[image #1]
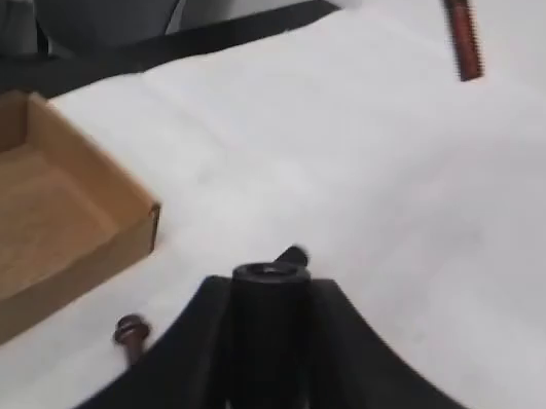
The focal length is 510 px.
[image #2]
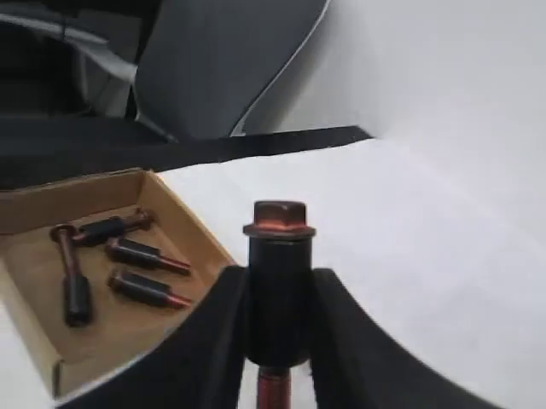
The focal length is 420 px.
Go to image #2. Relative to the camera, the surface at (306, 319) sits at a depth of eleven centimetres.
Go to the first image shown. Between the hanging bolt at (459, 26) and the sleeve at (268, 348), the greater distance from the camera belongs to the hanging bolt.
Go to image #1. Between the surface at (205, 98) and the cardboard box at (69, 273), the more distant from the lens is the surface at (205, 98).
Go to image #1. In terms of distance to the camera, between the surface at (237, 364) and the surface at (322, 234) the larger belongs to the surface at (322, 234).
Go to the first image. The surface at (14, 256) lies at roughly thirty-two centimetres from the camera.
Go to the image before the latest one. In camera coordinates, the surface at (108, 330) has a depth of twenty-nine centimetres.
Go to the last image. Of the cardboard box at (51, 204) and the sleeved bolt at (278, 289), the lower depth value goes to the sleeved bolt.
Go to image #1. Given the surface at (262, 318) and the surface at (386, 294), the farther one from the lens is the surface at (386, 294).
